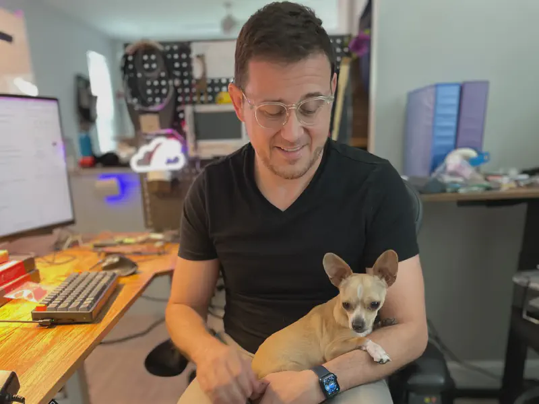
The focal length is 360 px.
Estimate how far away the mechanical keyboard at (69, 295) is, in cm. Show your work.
Edges: (32, 320), (117, 275)
Physical span ≈ 23.9 cm
Apparent span = √((117 - 32)² + (320 - 275)²) = 96 px
Distance from the camera = focal length · physical span / apparent span = 360 · 23.9 / 96 = 89.6 cm
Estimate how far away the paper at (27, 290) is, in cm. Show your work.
Edges: (4, 295), (50, 289)
Physical span ≈ 12.9 cm
Apparent span = √((50 - 4)² + (295 - 289)²) = 46 px
Distance from the camera = focal length · physical span / apparent span = 360 · 12.9 / 46 = 101.0 cm
